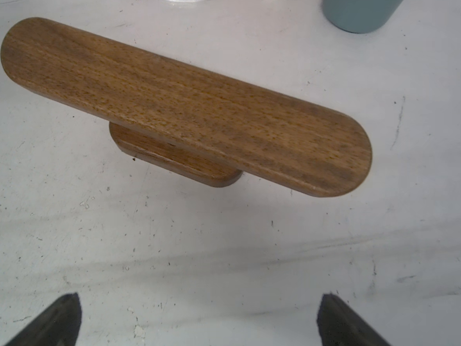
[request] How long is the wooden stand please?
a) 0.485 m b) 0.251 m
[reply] b
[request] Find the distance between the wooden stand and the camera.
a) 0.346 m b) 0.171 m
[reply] b
